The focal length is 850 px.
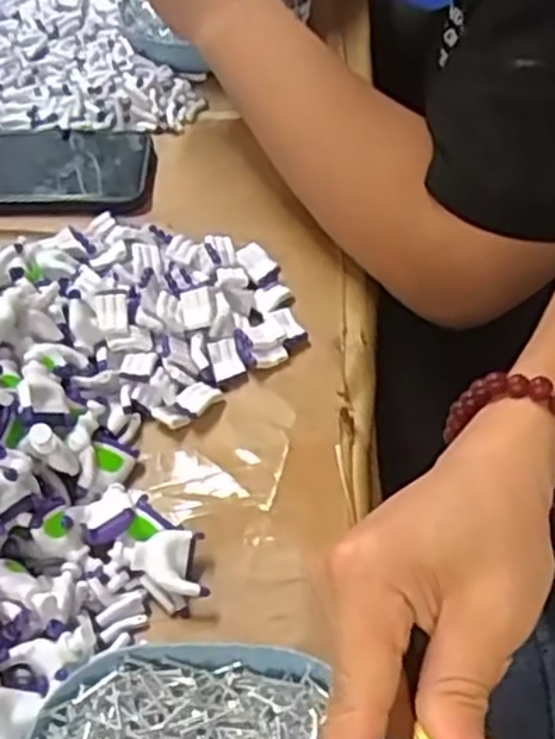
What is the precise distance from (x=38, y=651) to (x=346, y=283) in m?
0.294

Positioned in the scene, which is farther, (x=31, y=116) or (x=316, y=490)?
(x=31, y=116)

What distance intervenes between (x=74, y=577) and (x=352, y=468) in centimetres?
15.3

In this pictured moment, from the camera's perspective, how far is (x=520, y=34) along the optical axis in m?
0.444

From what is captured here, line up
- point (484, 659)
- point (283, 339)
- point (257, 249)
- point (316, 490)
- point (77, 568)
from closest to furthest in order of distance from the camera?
point (484, 659) < point (77, 568) < point (316, 490) < point (283, 339) < point (257, 249)

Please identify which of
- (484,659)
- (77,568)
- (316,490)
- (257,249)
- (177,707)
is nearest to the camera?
(484,659)

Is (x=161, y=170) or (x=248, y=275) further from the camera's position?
(x=161, y=170)

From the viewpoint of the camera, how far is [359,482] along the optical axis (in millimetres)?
441

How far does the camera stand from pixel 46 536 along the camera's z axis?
0.385 meters

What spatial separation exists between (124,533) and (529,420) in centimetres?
20.1

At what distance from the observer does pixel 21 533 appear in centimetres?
39.0

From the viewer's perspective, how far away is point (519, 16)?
0.444 metres

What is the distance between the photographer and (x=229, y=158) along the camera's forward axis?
0.614 m

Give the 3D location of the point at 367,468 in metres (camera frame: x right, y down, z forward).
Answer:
(0.047, 0.054, 0.451)

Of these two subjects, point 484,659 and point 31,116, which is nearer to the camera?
point 484,659

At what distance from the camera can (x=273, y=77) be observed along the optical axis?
1.792 ft

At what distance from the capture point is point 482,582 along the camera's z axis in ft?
0.783

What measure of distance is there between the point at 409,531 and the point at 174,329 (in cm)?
26.6

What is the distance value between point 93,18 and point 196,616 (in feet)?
1.796

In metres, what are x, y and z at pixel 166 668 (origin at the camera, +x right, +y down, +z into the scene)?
(-0.047, 0.126, 0.343)

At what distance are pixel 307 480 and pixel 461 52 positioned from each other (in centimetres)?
24.3

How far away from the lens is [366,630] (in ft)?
0.759

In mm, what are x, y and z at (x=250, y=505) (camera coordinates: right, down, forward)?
(-14, 70, 422)
